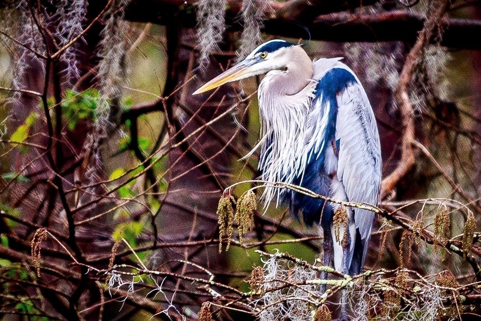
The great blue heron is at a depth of 2.18 metres.
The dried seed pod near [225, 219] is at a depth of 1.83 metres.
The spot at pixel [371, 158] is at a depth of 2.20 metres.
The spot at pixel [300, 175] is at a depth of 2.20 metres.
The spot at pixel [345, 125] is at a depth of 2.17 metres.
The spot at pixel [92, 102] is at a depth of 2.32 metres.
